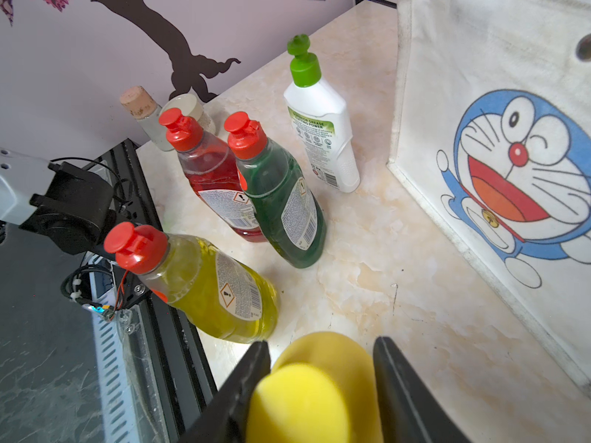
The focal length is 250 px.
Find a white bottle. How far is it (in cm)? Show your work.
Location: (317, 106)
Edges: (296, 35), (342, 191)
Size in the image = √((342 − 296)² + (191 − 35)²) = 163 px
Actual size ≈ 19.5 cm
Distance = focal length × actual size / size in the image = 250 × 19.5 / 163 = 29.9 cm
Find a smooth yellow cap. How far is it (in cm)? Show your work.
Location: (297, 405)
Edges: (250, 403), (345, 403)
Size in the image = 345 − 250 = 95 px
Actual size ≈ 2.6 cm
Distance = focal length × actual size / size in the image = 250 × 2.6 / 95 = 6.8 cm
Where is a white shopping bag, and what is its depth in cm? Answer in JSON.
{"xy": [539, 153], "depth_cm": 16.4}
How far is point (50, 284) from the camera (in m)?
0.424
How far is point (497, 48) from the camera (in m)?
0.163
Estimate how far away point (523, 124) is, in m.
0.167
